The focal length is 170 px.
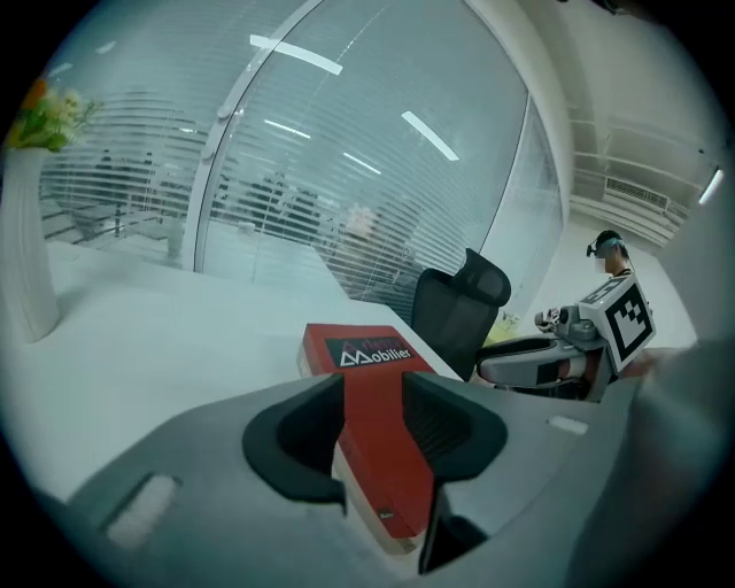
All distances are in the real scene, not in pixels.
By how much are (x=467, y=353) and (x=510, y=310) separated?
3.453ft

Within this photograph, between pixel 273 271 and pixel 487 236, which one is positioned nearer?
pixel 273 271

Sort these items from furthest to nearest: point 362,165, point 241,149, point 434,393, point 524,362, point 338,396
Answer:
point 362,165
point 241,149
point 524,362
point 338,396
point 434,393

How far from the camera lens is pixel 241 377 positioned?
187mm

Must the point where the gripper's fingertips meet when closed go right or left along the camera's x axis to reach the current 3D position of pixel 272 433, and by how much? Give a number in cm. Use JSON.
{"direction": "left", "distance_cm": 3.7}

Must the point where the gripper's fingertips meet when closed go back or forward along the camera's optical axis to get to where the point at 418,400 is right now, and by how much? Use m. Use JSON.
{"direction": "back", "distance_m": 0.034}

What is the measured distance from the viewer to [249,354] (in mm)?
225

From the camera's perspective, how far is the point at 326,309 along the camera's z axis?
1.472 feet

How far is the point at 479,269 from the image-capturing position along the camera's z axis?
0.60 m

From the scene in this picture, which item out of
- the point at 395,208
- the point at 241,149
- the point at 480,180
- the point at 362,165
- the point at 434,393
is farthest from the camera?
the point at 480,180

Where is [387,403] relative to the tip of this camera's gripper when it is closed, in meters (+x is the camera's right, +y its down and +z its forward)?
(0.012, 0.068, 0.056)

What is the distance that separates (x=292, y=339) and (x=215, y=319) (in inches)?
5.75

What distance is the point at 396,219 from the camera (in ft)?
1.74

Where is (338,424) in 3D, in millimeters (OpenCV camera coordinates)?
(-17, 76, 83)

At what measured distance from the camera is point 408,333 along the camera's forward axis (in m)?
0.50

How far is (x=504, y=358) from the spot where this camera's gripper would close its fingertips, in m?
0.12

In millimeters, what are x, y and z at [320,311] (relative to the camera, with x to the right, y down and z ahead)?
(-122, 52, 428)

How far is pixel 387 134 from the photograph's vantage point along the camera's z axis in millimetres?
393

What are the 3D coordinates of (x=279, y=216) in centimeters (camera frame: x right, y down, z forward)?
(-22.4, -18.8, 38.6)

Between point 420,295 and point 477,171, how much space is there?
587mm

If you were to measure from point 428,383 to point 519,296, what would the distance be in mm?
1927

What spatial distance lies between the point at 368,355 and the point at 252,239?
394 mm

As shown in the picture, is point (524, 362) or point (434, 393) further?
point (524, 362)

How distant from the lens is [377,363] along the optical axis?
21.7 centimetres

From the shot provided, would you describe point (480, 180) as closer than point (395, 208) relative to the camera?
No

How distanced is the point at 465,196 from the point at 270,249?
2.419ft

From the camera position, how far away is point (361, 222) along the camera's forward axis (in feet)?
1.59
